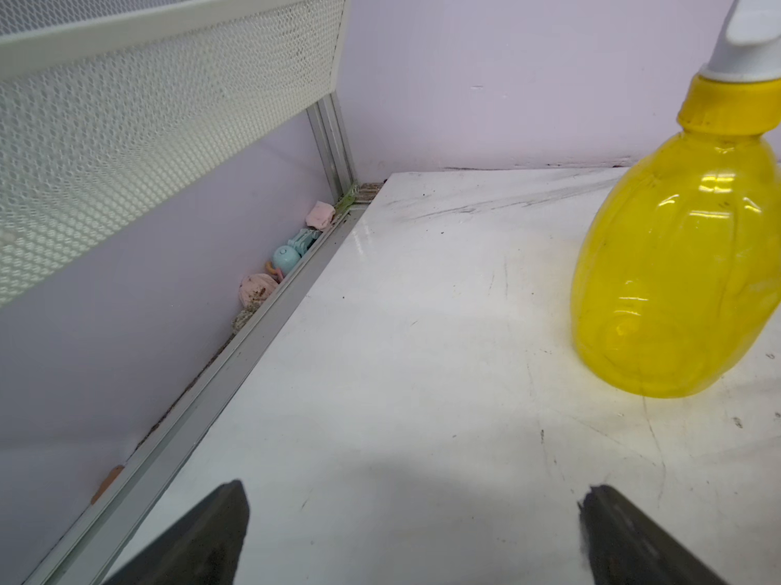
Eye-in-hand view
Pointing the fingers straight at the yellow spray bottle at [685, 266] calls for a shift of 10.9 centimetres right and 3.7 centimetres up.
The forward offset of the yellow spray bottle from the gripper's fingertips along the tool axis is 7.3 centimetres.
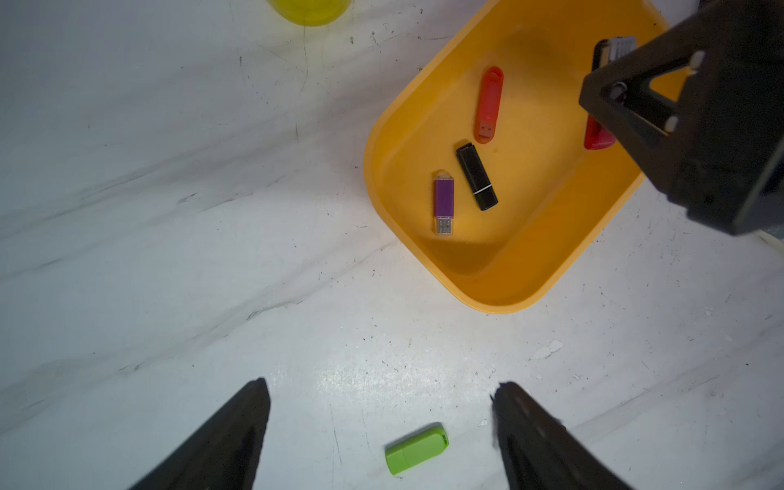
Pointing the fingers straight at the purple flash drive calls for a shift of 5.2 centimetres right and 2.2 centimetres up.
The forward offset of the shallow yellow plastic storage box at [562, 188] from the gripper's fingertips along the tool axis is 19.0 centimetres.
